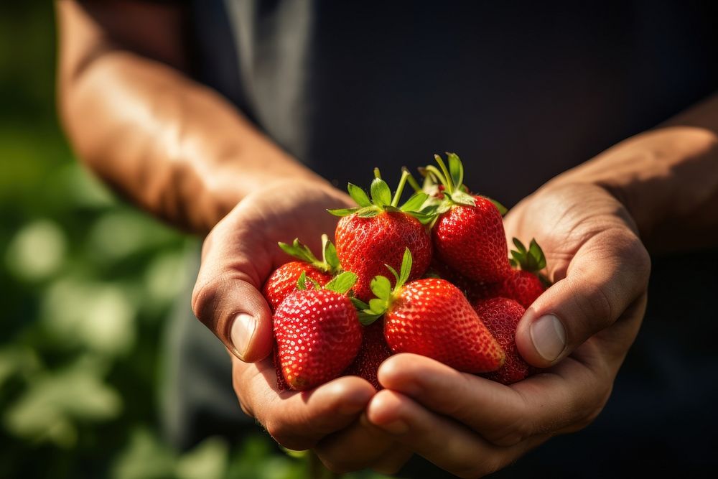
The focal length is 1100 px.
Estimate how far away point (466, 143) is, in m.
0.526
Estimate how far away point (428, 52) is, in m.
0.522
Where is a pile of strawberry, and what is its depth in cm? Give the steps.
Position in the image: (405, 285)
Edge pixels: (276, 322), (541, 250)
Size in pixels = √((541 - 276)² + (322 - 250)²) = 275 px
Actual size ≈ 10.3 cm
Distance from the camera = focal length · actual size / size in pixels = 1100 · 10.3 / 275 = 41.2 cm
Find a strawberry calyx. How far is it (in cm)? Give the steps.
Position in the image: (387, 201)
Edge pixels: (328, 210), (434, 205)
Size in pixels = √((434 - 328)² + (210 - 205)²) = 106 px
Actual size ≈ 4.1 cm
Distance from the camera = focal length · actual size / size in pixels = 1100 · 4.1 / 106 = 42.5 cm
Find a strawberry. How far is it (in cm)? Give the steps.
Position in the image: (433, 321)
Edge pixels: (371, 285), (502, 363)
Size in pixels = √((502 - 371)² + (363 - 285)²) = 152 px
Actual size ≈ 5.4 cm
Distance from the camera = focal length · actual size / size in pixels = 1100 · 5.4 / 152 = 39.1 cm
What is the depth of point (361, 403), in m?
0.360
